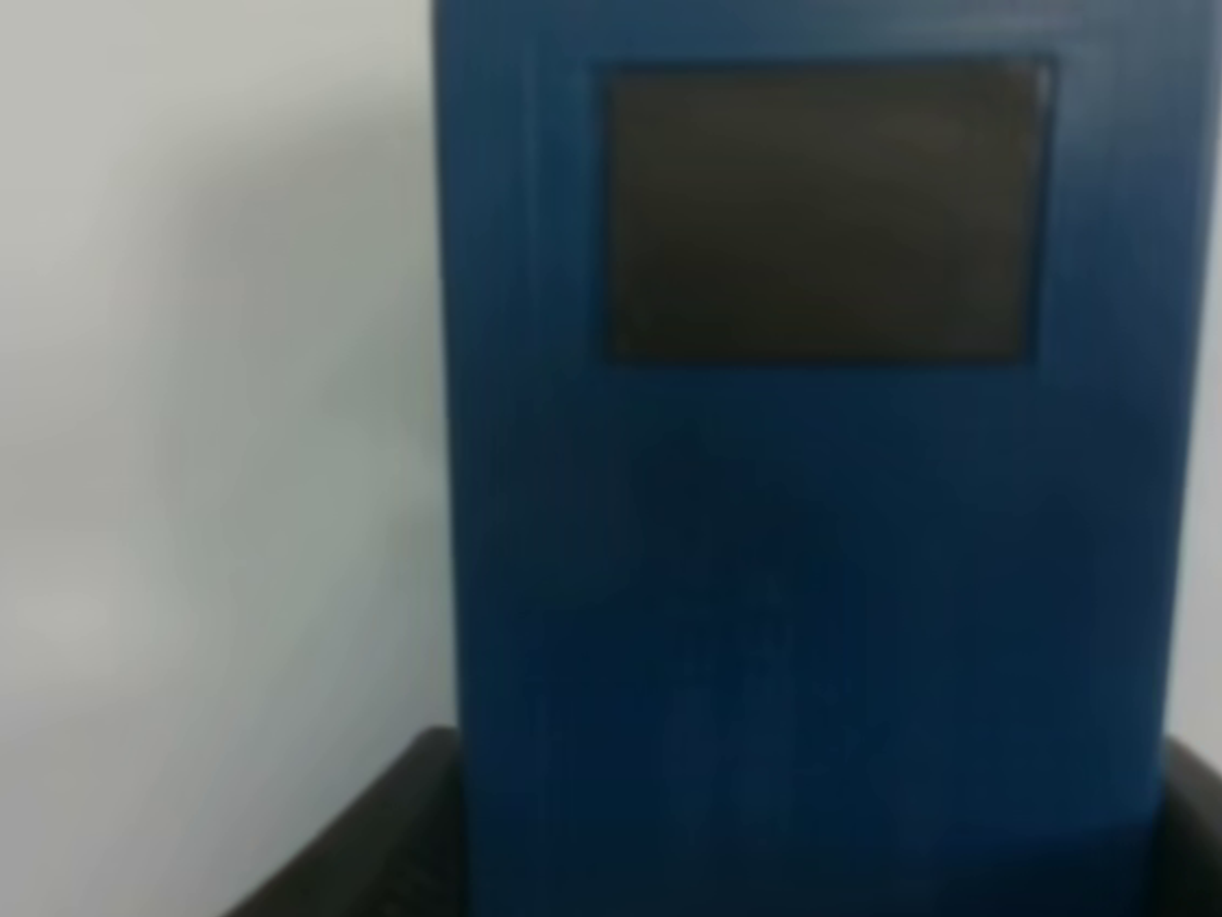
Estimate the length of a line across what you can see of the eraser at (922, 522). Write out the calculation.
Real size: about 5.1 cm
Opposite edges: (454, 522), (1179, 522)
Apparent size = 1179 - 454 = 725 px
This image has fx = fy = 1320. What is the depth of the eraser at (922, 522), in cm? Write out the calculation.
Depth = focal length * real size / apparent size = 1320 * 5.1 / 725 = 9.3 cm
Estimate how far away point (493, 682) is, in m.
0.098
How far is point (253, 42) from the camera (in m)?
0.146
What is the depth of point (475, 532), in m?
0.096
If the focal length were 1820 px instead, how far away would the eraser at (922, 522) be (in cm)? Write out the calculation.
Depth = focal length * real size / apparent size = 1820 * 5.1 / 725 = 12.8 cm
